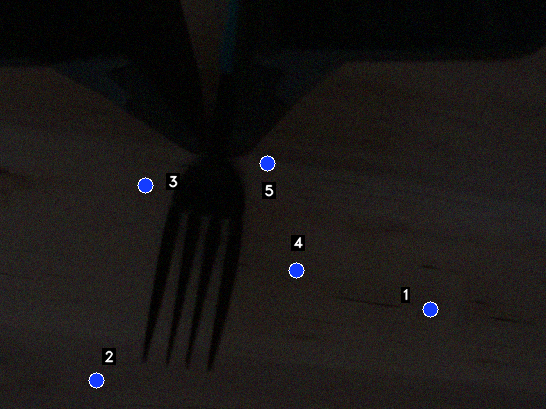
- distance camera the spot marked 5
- Depth: 10.6 centimeters.
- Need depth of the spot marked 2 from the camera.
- Roughly 9.9 centimeters.
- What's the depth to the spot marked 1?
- 11.0 centimeters from the camera.
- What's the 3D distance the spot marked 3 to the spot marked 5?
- It comes to 3.5 centimeters.
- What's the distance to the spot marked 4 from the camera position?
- It's 10.6 centimeters away.
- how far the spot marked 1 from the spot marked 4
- Around 4.1 centimeters, point to point.
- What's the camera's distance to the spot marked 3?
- 10.2 centimeters.
